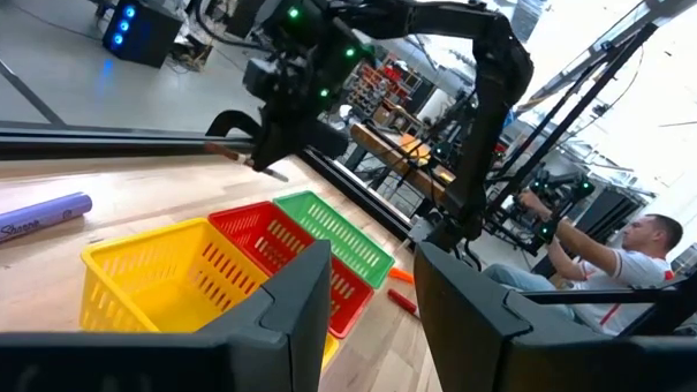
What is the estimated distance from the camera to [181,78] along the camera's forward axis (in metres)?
3.521

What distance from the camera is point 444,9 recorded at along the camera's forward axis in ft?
1.570

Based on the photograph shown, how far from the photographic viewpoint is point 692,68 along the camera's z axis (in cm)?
327.2

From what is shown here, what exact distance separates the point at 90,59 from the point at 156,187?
3027mm

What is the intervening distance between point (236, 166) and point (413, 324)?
13.74 inches

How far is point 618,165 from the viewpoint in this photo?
3.689 meters

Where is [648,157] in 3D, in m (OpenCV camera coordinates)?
(2.896, -0.373, 3.590)

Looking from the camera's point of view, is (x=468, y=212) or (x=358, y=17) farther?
(x=468, y=212)

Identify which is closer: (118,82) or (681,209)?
(118,82)

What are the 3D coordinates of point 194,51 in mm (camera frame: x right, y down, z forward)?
(-1550, -1450, 3713)

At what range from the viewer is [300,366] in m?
0.064

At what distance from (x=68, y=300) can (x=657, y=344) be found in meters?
0.307

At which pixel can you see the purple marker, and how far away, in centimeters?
(27, 219), 25.9 centimeters

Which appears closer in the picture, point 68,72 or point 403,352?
point 403,352

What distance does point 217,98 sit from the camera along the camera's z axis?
3.679m

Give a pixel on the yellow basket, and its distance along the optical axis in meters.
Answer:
(164, 272), 0.289 meters

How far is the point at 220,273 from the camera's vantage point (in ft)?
0.994

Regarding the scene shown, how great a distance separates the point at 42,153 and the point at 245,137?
35.2cm

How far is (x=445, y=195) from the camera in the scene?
2.426 feet
